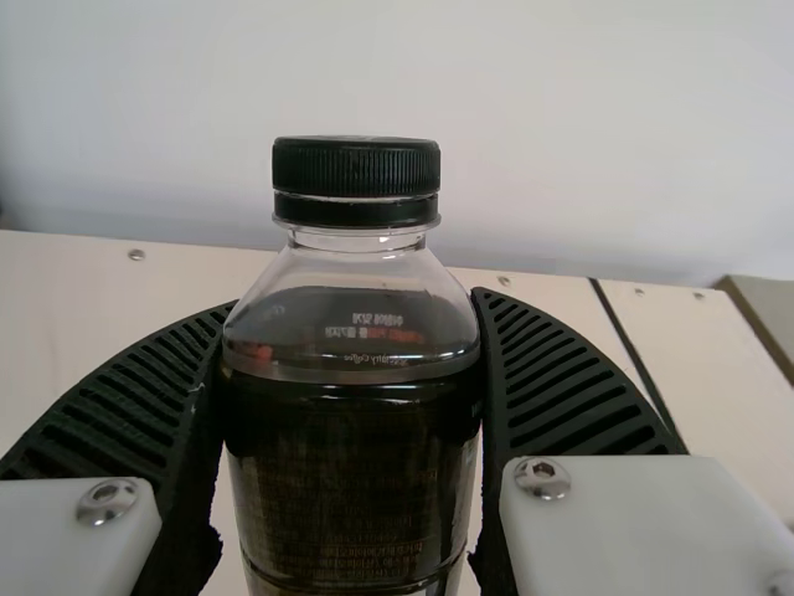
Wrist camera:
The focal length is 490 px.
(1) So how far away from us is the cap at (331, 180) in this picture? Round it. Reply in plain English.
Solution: The depth of the cap at (331, 180) is 0.09 metres.
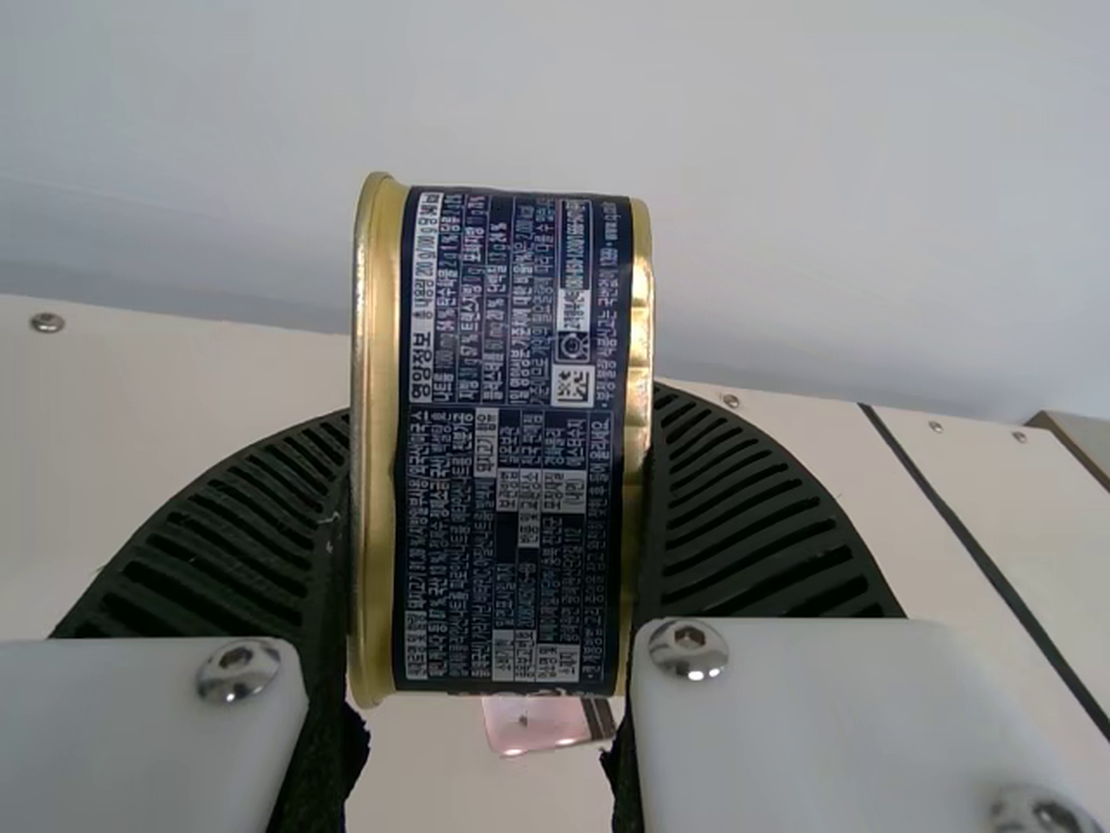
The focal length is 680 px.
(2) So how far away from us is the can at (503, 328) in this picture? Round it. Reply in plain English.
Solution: The depth of the can at (503, 328) is 0.10 metres.
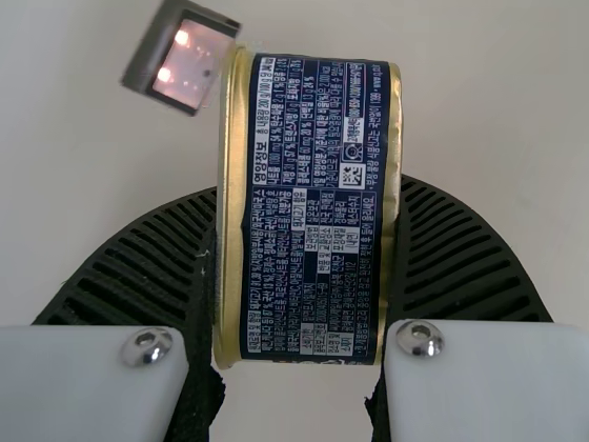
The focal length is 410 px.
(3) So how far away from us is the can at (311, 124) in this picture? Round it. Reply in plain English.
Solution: The depth of the can at (311, 124) is 0.11 metres.
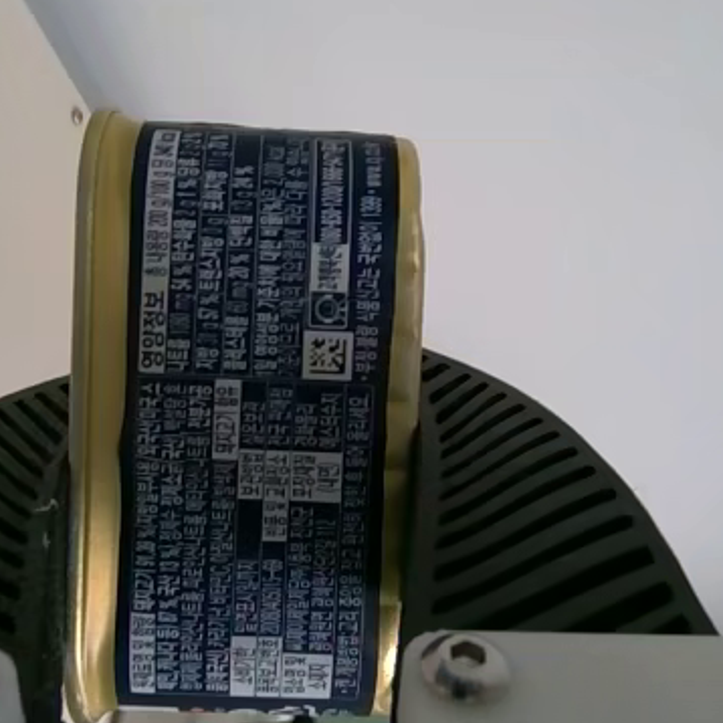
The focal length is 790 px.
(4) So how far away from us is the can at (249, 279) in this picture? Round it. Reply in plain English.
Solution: The depth of the can at (249, 279) is 0.10 metres.
